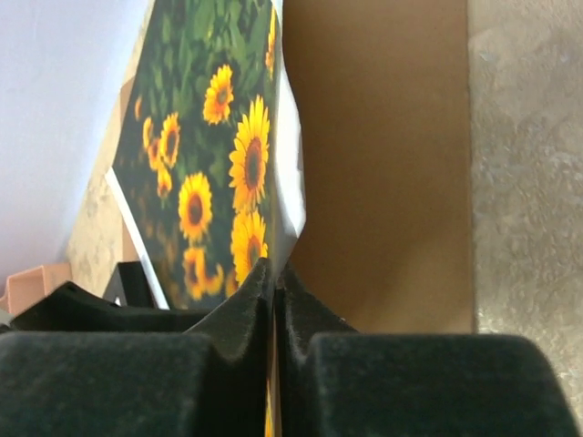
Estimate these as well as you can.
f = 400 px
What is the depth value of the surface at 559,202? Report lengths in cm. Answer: The surface at 559,202 sits about 12.5 cm away.
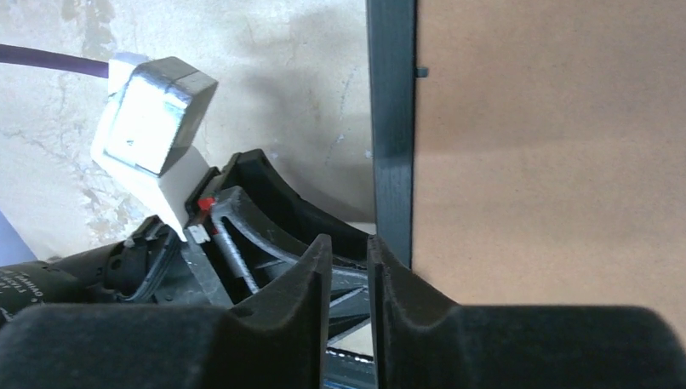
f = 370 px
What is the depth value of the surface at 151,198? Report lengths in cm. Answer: The surface at 151,198 sits about 16.7 cm away.
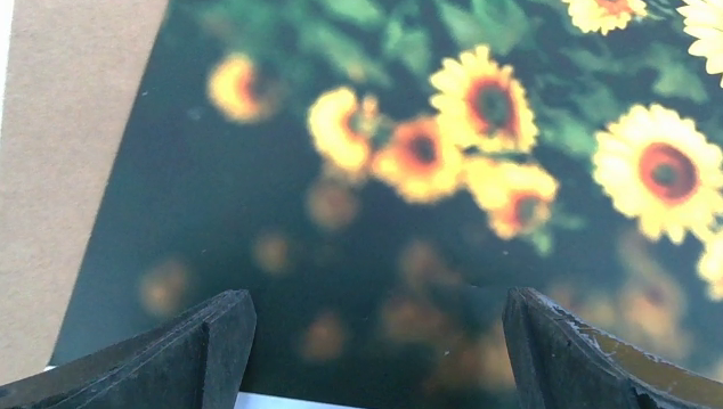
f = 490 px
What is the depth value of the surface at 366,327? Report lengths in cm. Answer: The surface at 366,327 sits about 15.9 cm away.
